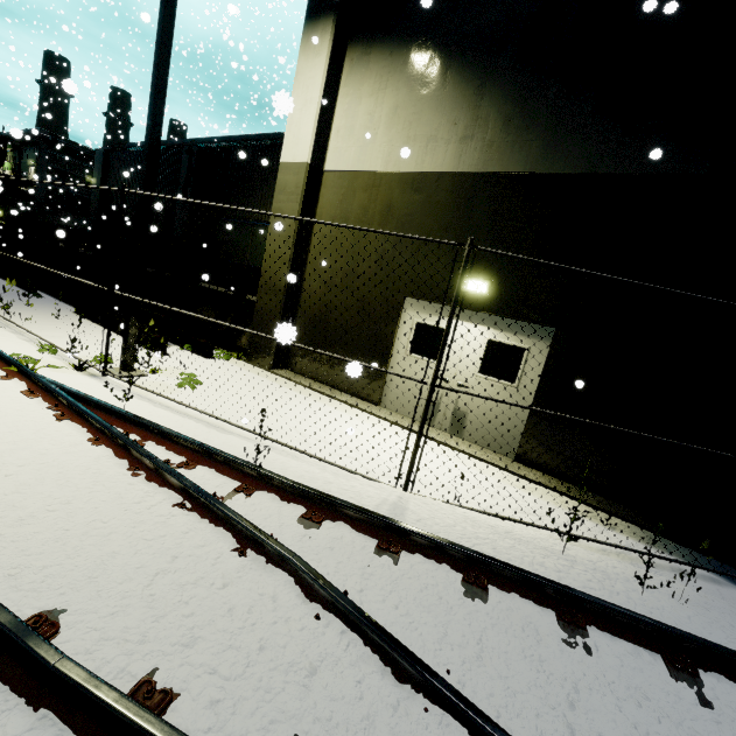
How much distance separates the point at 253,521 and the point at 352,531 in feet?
2.87

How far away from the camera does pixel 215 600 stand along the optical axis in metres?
2.38

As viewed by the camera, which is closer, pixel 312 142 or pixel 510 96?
pixel 510 96

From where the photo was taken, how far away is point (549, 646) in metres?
2.57

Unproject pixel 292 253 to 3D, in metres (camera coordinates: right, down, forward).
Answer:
(-1.83, -2.76, 9.03)

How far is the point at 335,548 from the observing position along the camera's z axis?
10.2 feet

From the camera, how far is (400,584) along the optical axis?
2.85 m

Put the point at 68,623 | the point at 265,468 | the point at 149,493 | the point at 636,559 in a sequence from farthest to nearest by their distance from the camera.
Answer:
the point at 636,559 > the point at 265,468 > the point at 149,493 > the point at 68,623

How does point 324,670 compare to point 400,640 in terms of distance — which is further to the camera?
point 400,640

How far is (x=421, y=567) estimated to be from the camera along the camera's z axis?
10.1 ft

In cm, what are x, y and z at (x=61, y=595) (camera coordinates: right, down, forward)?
(-178, 132, 216)

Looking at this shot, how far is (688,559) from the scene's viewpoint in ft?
15.9

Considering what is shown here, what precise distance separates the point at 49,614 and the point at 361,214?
8.21 m

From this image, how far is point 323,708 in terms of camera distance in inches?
73.4

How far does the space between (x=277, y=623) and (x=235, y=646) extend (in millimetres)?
286

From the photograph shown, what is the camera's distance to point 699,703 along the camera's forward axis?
241 cm

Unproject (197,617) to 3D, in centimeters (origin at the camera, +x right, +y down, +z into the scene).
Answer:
(-102, 149, 222)

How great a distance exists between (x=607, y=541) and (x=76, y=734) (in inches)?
213

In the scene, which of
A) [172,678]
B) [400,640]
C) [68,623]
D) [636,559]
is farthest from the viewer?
[636,559]

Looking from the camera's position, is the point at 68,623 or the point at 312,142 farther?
the point at 312,142

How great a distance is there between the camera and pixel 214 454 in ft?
12.8

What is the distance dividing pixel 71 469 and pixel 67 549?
3.82ft

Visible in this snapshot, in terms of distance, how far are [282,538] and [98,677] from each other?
1540mm
